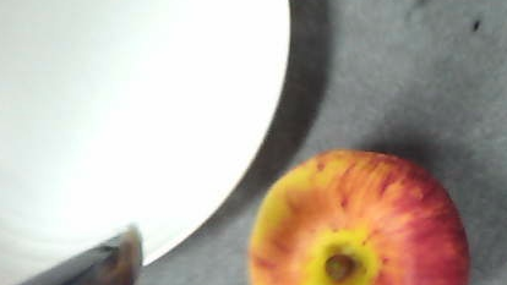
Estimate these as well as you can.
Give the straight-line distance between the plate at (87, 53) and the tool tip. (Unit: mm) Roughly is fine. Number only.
172

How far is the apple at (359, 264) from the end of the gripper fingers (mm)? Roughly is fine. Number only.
28

